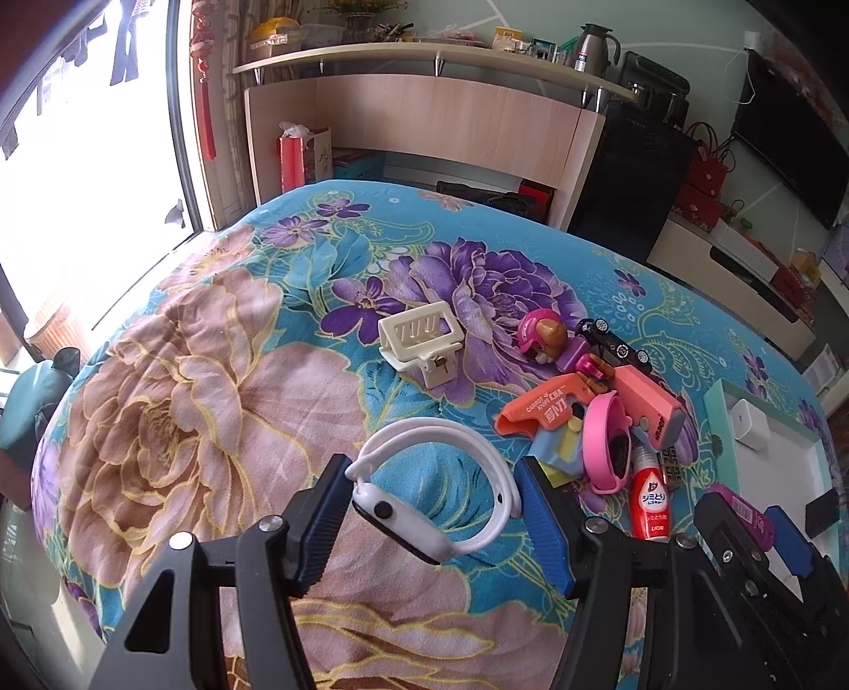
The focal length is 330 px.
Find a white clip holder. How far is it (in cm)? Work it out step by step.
Position in the image: (411, 338)
Endpoints: (385, 359), (464, 335)
Apparent size = √((464 - 385)² + (359 - 335)²) = 83 px
True size ≈ 5.7 cm
Depth = focal length × true size / apparent size = 330 × 5.7 / 83 = 22.7 cm
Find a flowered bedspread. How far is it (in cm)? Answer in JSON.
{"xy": [222, 398], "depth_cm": 18.3}
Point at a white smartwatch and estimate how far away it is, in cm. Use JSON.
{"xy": [393, 516], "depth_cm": 9.3}
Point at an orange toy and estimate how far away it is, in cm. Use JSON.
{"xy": [546, 406], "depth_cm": 19.2}
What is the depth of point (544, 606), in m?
0.134
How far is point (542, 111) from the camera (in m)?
0.914
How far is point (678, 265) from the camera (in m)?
1.033
